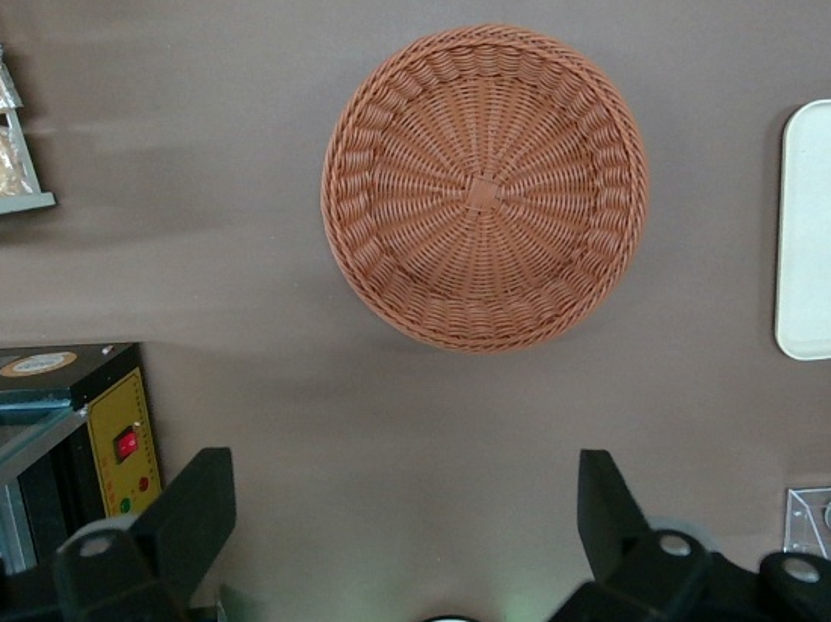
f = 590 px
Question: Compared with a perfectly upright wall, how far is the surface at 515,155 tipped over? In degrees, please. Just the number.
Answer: 89

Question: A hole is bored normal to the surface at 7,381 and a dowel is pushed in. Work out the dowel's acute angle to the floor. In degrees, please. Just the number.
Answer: 3

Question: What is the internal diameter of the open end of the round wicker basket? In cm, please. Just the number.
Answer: 27

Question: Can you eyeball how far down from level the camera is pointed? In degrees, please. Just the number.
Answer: 73

